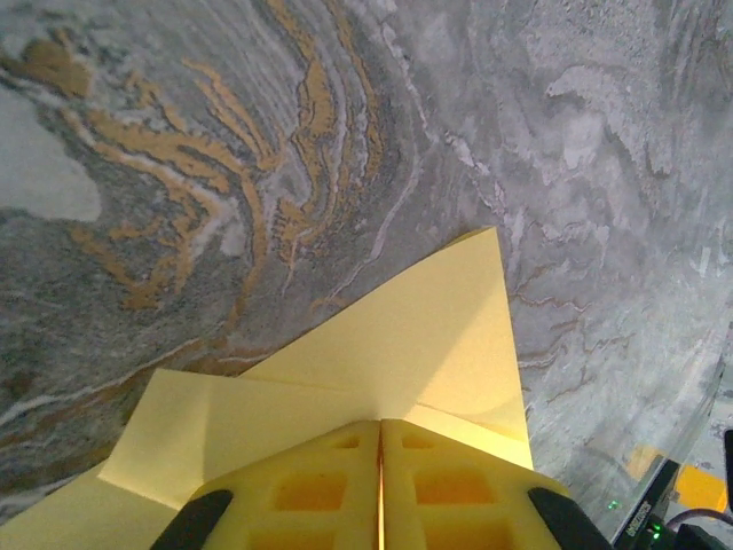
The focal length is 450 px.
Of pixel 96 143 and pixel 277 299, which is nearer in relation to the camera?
pixel 96 143

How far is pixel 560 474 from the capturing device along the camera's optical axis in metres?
0.195

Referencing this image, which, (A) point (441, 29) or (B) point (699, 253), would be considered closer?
(A) point (441, 29)

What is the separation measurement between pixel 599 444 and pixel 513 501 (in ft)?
0.658

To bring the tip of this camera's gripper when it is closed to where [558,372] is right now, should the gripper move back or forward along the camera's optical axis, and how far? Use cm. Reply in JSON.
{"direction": "forward", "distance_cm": 6.7}

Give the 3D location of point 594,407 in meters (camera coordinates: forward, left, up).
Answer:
(0.204, -0.102, -0.060)

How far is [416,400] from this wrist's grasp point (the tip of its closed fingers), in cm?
1.2

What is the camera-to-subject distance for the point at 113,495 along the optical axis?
58mm

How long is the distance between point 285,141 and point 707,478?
2.040ft

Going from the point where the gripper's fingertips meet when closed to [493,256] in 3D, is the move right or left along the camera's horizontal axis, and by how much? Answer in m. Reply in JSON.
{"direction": "right", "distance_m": 0.027}

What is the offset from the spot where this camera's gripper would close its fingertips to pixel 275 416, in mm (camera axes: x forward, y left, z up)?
(-20, 17, 12)

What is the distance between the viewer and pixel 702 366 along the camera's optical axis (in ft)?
1.379

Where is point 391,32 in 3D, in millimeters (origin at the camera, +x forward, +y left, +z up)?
(70, -3, 38)

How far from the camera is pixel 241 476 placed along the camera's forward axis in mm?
68

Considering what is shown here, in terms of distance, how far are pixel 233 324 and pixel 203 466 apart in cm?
2.2

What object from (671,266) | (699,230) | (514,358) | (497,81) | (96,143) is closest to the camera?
(96,143)

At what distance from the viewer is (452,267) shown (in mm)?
96

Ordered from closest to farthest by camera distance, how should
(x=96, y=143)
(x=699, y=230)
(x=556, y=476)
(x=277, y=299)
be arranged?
1. (x=96, y=143)
2. (x=277, y=299)
3. (x=556, y=476)
4. (x=699, y=230)

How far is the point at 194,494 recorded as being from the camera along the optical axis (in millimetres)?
65

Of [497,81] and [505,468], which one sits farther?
[497,81]

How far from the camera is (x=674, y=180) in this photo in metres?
0.199

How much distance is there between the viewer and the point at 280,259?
6.7 cm

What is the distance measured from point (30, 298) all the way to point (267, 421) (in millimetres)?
38

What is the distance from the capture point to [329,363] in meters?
0.079

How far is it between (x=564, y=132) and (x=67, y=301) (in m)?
0.115

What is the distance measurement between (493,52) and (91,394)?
0.294 feet

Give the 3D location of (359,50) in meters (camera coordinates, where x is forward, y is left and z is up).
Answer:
(0.067, 0.002, 0.034)
